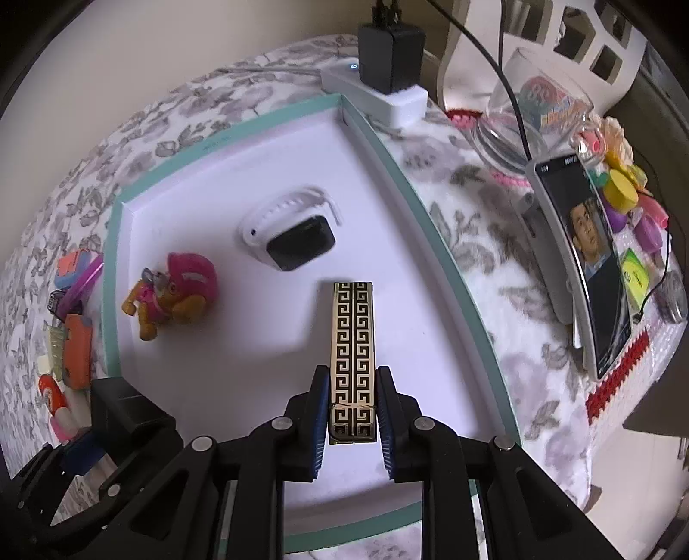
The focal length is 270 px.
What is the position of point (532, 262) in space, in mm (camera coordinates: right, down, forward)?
(137, -31, 162)

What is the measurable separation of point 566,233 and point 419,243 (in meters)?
0.099

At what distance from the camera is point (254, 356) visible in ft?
0.494

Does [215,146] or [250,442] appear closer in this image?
[250,442]

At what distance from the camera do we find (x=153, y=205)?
188mm

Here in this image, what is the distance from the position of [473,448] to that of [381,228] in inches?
5.53

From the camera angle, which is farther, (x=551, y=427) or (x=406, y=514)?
(x=551, y=427)

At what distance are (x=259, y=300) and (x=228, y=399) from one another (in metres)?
0.065

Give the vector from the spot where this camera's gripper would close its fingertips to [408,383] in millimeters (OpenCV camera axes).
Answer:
(33, 9, 15)

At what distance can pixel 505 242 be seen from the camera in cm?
16.6

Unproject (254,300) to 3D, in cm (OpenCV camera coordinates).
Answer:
(-5.9, -0.2, 16.0)

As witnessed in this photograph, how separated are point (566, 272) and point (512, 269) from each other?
0.192 feet

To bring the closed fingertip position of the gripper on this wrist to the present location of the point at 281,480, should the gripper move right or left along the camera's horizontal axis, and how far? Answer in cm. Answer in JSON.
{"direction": "left", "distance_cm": 2.1}

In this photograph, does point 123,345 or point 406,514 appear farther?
point 123,345

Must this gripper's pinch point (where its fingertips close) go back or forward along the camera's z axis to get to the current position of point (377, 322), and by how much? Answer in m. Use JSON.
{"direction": "forward", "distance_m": 0.024}

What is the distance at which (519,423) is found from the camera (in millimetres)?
135

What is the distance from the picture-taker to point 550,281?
15.7cm

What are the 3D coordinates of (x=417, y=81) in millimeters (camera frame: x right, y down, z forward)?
(61, -200, 171)

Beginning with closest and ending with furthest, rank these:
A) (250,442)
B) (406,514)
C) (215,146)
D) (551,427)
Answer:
1. (250,442)
2. (406,514)
3. (551,427)
4. (215,146)

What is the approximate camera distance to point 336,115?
0.637 ft

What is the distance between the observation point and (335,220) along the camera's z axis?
0.146 metres

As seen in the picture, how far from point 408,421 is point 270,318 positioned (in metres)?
0.105

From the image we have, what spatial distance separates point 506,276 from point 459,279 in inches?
2.33

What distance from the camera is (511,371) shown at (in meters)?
0.144

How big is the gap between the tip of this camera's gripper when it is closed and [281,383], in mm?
45

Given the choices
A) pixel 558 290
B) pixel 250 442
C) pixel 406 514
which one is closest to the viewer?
pixel 250 442

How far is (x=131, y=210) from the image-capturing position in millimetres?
183
